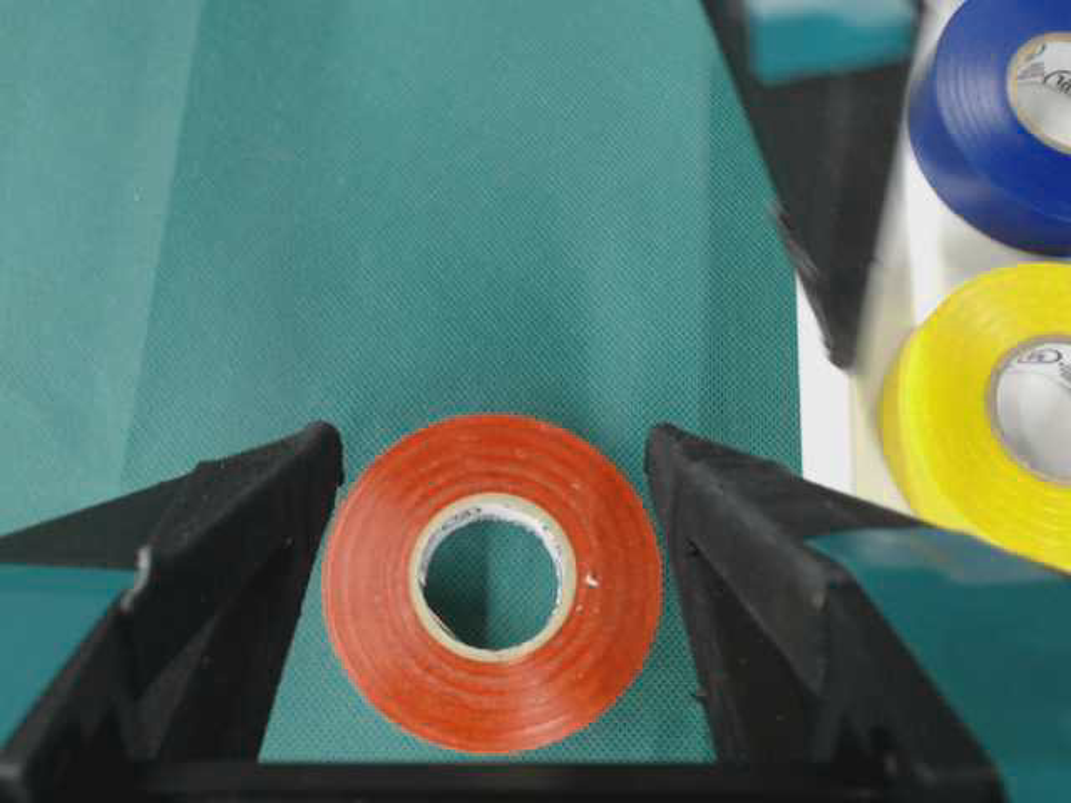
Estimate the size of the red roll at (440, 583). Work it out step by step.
Actual span ≈ 7.3 cm
Opposite edges: (323, 583), (660, 583)
Span in the image = 660 − 323 = 337 px
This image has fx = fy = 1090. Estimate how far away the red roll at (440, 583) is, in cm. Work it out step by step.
Depth = focal length × actual span / span in the image = 1090 × 7.3 / 337 = 23.6 cm
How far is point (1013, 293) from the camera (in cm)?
25.7
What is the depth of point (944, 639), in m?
0.080
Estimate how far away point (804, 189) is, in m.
0.284
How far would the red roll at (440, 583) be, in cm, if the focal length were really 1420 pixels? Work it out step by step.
Depth = focal length × actual span / span in the image = 1420 × 7.3 / 337 = 30.8 cm
